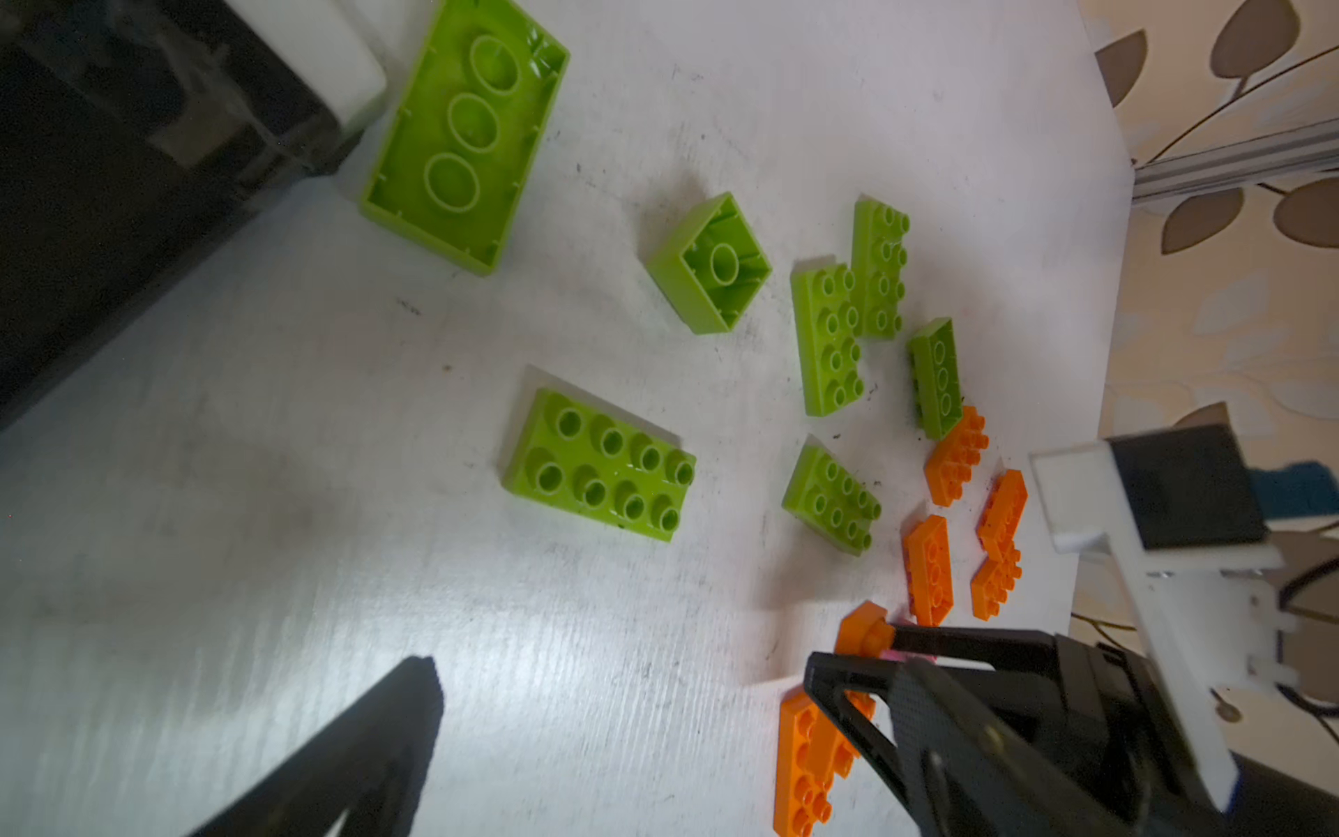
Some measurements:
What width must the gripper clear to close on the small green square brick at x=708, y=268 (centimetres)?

~3.7 centimeters

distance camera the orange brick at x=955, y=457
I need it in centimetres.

~30.5 centimeters

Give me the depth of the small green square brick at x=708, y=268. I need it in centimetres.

~15.6 centimeters

